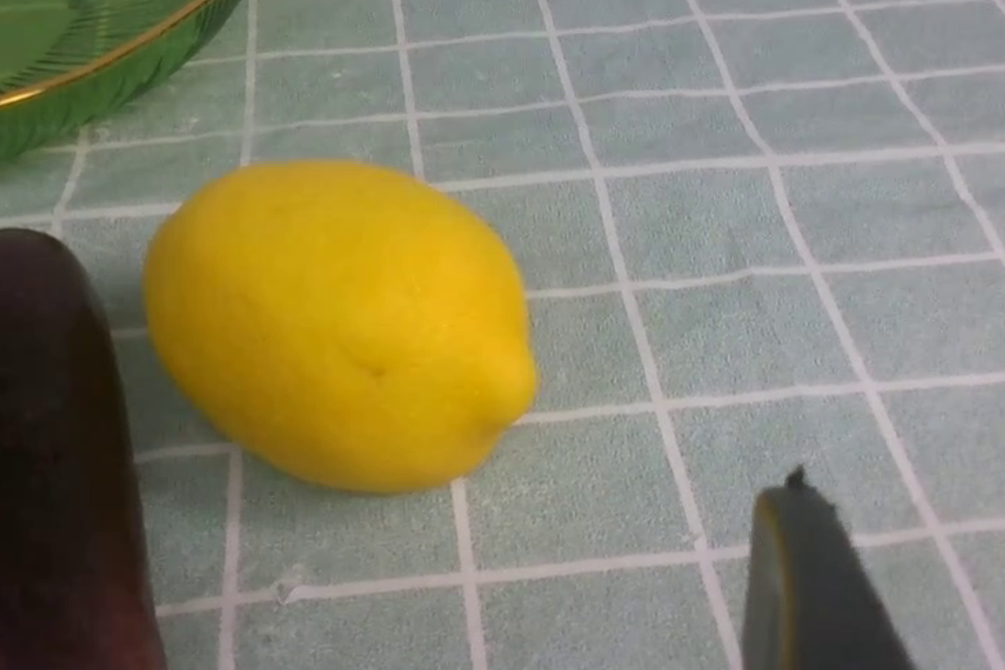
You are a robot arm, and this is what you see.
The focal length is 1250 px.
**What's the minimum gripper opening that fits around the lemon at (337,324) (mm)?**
79 mm

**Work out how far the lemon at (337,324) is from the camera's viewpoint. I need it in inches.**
9.2 in

